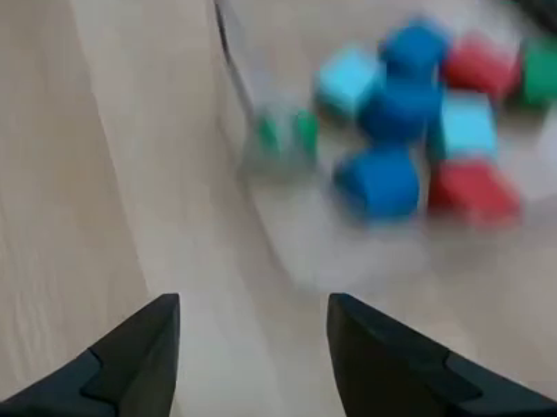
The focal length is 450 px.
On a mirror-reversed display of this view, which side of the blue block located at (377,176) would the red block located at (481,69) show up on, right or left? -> left
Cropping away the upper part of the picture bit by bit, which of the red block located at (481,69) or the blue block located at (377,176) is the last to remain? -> the blue block
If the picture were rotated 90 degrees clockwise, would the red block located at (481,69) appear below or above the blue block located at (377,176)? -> below
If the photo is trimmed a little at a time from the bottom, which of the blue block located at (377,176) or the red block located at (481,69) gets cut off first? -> the blue block
